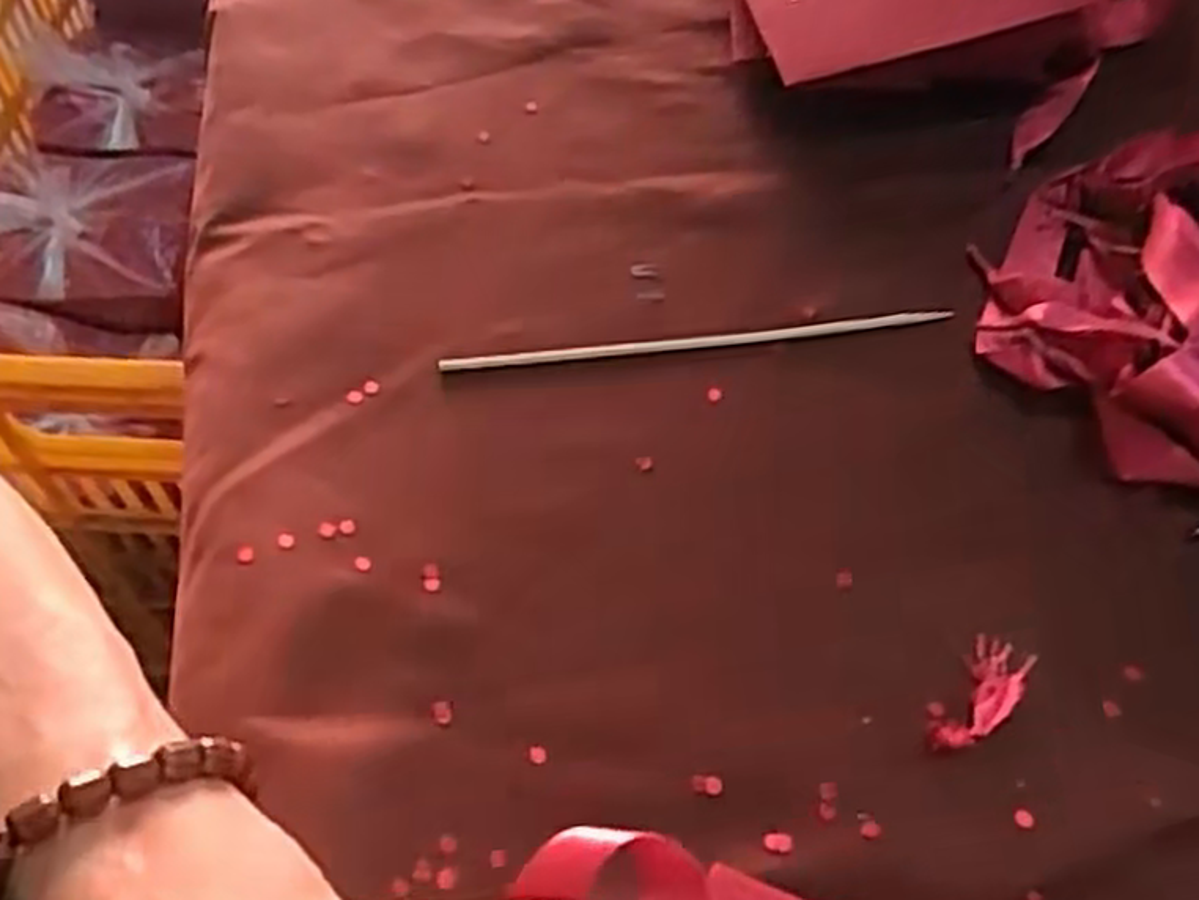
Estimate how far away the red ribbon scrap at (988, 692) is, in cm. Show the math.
Opposite edges: (1009, 642), (934, 750)
True size ≈ 4.2 cm
Apparent size = sqrt((1009 - 934)^2 + (750 - 642)^2) = 131 px
Focal length ≈ 1150 px
Depth = focal length * true size / apparent size = 1150 * 4.2 / 131 = 36.9 cm
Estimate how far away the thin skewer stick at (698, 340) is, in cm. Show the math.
Opposite edges: (437, 369), (952, 317)
True size ≈ 20.0 cm
Apparent size = sqrt((952 - 437)^2 + (369 - 317)^2) = 518 px
Depth = focal length * true size / apparent size = 1150 * 20.0 / 518 = 44.4 cm
